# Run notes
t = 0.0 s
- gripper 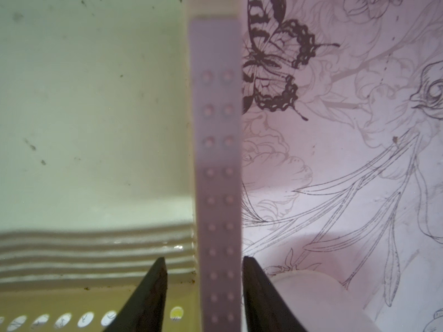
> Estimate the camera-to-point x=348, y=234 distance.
15.2 cm
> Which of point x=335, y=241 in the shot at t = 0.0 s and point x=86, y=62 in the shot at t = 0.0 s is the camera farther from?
point x=335, y=241 in the shot at t = 0.0 s
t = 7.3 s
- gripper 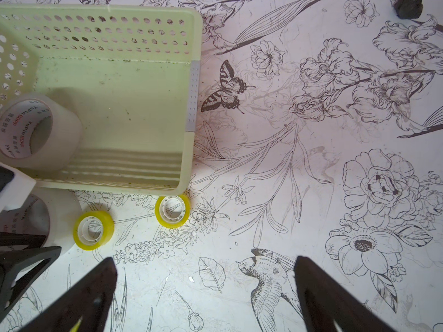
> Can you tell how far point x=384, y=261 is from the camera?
27.3 cm
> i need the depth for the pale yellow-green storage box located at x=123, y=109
28.0 cm
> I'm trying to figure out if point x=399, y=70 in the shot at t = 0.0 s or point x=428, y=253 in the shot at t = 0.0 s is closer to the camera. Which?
point x=399, y=70 in the shot at t = 0.0 s
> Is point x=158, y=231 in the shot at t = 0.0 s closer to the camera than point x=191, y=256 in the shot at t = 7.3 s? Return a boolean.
true
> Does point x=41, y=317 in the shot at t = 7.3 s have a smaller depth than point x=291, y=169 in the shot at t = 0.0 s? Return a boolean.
true
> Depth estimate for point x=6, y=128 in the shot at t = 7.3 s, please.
22.9 cm
